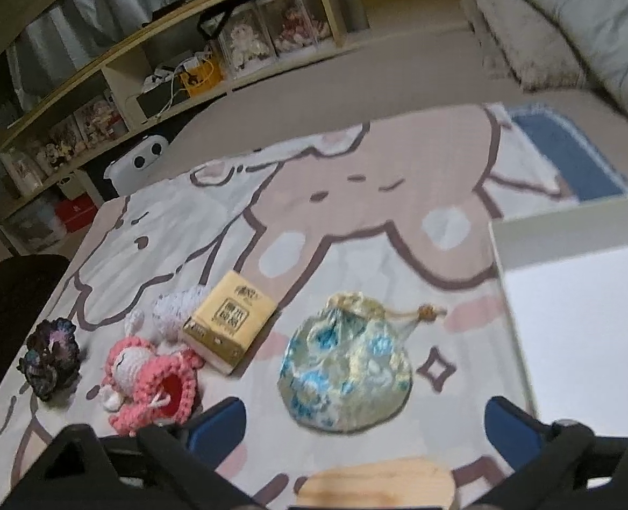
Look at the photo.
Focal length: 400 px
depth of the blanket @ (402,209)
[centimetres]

39.5 cm

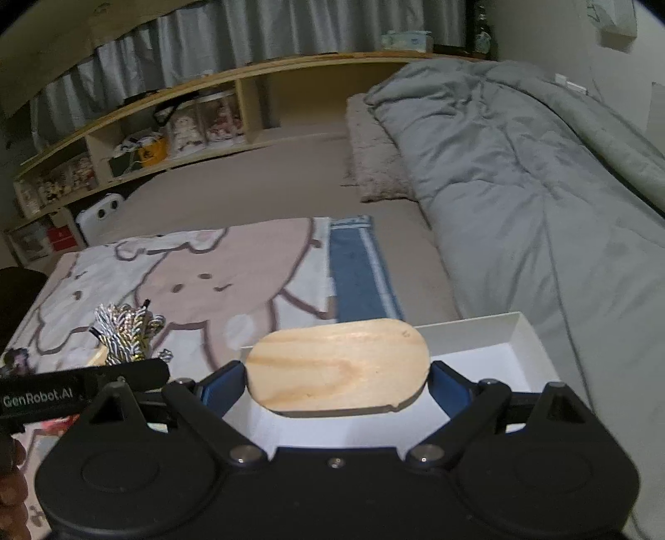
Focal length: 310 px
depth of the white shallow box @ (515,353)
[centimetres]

30.6 cm

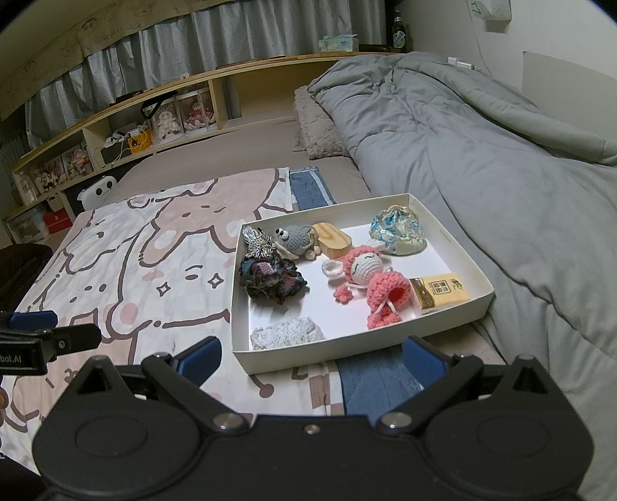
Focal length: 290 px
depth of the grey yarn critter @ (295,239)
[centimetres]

43.4 cm

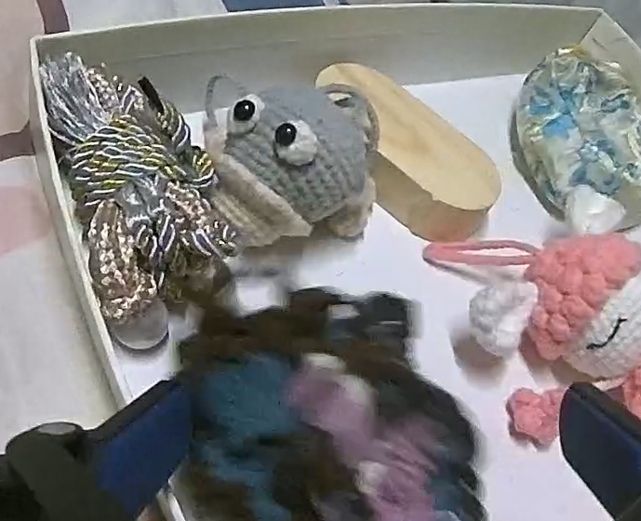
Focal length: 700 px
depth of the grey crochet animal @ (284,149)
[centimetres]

21.8 cm

